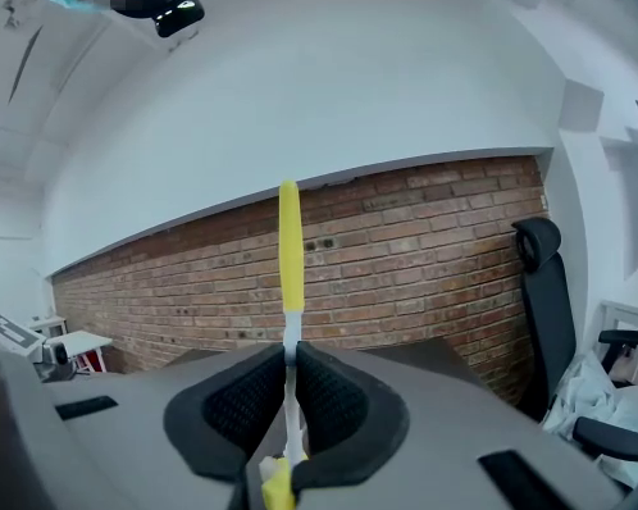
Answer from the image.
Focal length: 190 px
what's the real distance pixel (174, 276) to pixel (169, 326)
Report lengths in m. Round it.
Approximately 0.31 m.
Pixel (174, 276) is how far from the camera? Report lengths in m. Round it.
Approximately 0.87 m.
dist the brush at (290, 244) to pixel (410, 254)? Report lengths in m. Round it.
Approximately 0.70 m.
